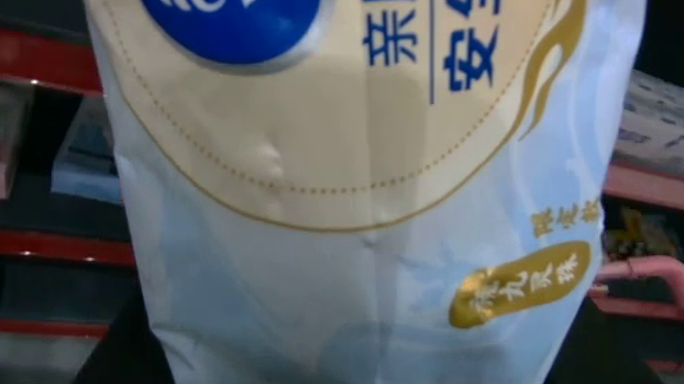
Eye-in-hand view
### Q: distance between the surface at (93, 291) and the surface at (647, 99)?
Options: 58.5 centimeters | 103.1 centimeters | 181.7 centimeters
103.1 centimeters

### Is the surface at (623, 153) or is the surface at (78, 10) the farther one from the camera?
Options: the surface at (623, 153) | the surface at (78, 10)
the surface at (623, 153)

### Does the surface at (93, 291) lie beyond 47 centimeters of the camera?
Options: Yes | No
Yes

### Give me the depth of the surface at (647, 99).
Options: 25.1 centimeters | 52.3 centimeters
52.3 centimeters

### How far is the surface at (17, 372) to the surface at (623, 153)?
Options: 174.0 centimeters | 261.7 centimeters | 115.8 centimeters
115.8 centimeters

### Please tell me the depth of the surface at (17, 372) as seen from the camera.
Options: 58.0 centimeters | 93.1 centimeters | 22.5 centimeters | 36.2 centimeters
93.1 centimeters

